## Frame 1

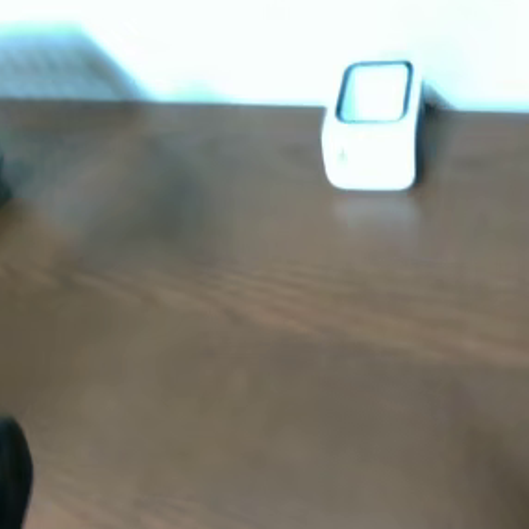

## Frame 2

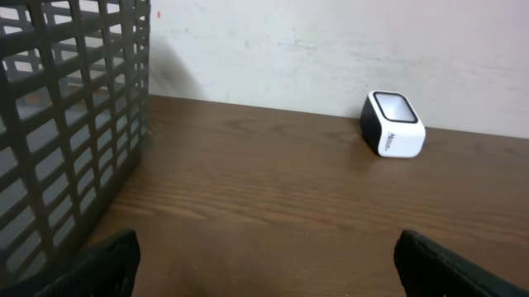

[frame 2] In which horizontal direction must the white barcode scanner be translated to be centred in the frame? left
